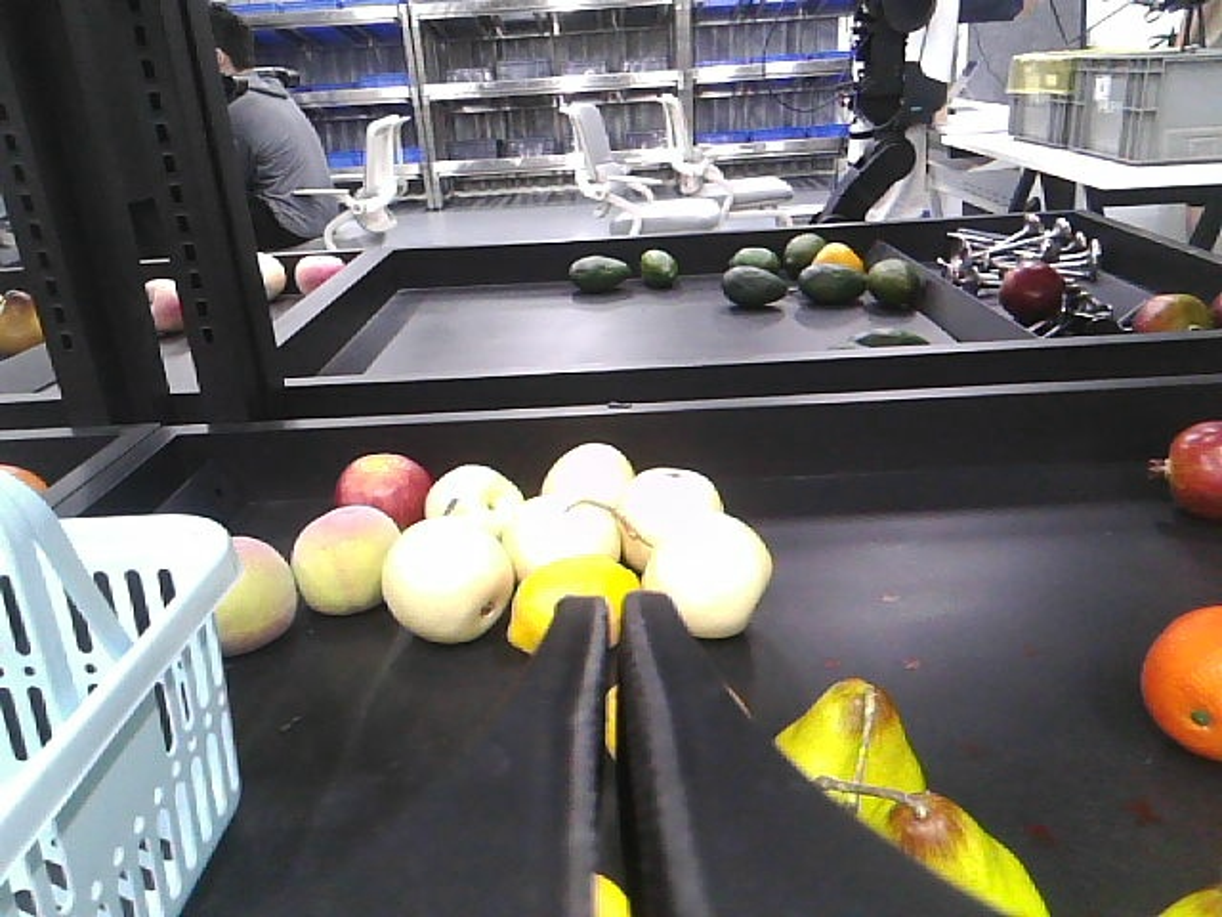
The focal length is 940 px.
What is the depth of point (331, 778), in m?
0.523
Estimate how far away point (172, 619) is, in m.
0.392
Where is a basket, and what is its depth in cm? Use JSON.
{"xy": [117, 755], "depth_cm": 36.8}
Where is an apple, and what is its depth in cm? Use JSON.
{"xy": [447, 572], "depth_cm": 60.6}
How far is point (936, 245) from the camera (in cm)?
157.5
